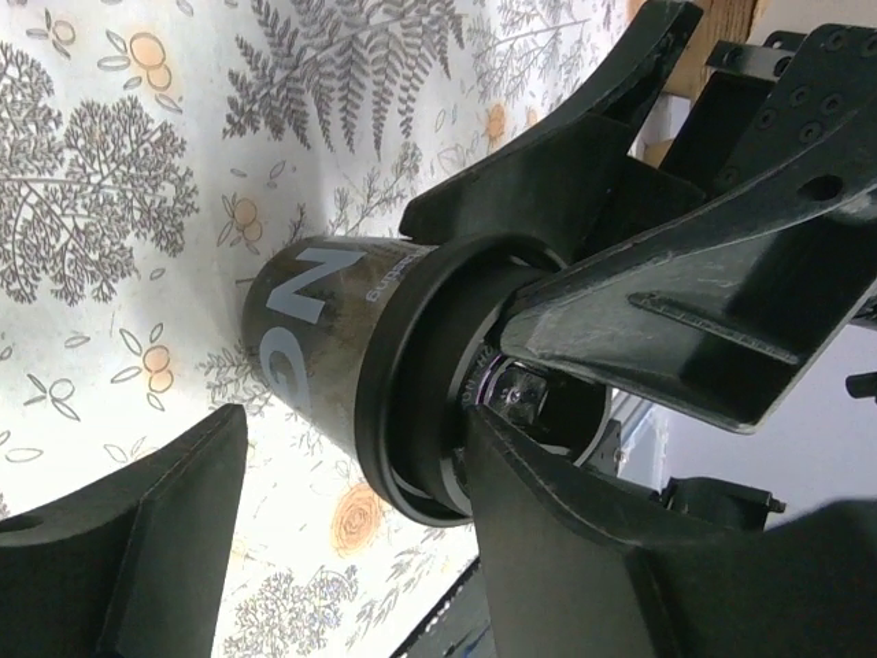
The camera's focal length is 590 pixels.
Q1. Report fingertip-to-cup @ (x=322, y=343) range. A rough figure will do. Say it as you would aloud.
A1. three centimetres

